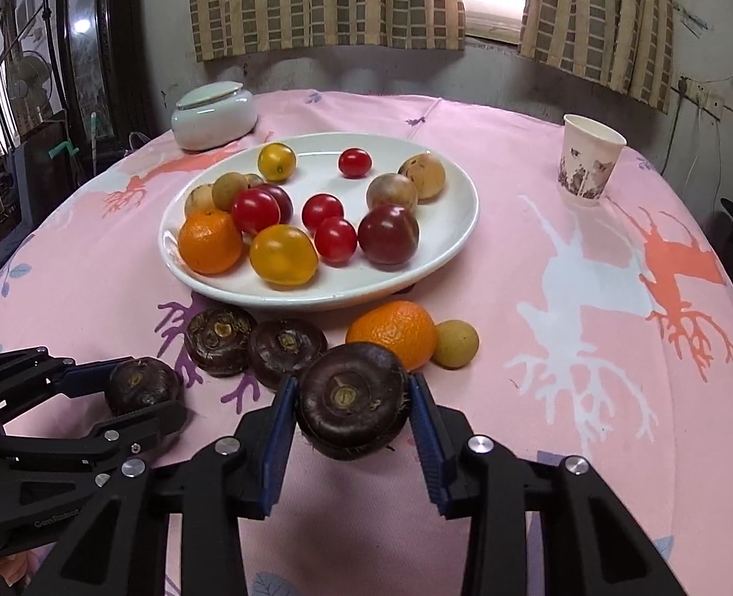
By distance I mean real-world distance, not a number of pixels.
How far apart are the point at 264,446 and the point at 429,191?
9.32 inches

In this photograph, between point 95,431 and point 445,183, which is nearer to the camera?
point 95,431

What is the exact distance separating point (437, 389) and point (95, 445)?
0.544ft

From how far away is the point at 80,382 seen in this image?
13.0 cm

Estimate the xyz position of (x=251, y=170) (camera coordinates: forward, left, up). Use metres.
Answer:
(0.312, 0.119, 0.133)

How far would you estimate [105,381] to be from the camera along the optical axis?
0.145 metres

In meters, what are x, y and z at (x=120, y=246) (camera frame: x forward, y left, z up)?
(0.261, 0.246, 0.052)

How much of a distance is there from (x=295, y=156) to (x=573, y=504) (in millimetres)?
333

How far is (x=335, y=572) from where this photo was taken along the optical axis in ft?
0.345

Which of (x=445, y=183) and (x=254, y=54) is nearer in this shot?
(x=445, y=183)

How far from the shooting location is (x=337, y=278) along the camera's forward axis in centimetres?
21.3

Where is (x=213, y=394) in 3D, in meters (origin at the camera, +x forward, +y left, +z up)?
(0.165, 0.085, -0.054)

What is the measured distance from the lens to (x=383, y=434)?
0.103m

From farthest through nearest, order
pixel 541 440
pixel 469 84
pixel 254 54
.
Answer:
pixel 254 54 → pixel 469 84 → pixel 541 440

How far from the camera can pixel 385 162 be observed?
31.6 centimetres

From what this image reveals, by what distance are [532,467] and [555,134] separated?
52.2 cm

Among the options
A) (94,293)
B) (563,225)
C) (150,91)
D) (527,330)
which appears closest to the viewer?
(527,330)

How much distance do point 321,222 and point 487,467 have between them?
0.197 metres

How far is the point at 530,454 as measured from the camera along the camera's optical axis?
13.7 cm

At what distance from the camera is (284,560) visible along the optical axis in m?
0.108

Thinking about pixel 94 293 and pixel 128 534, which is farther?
pixel 94 293

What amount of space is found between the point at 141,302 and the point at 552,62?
988 millimetres

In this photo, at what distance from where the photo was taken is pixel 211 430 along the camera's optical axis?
150 mm
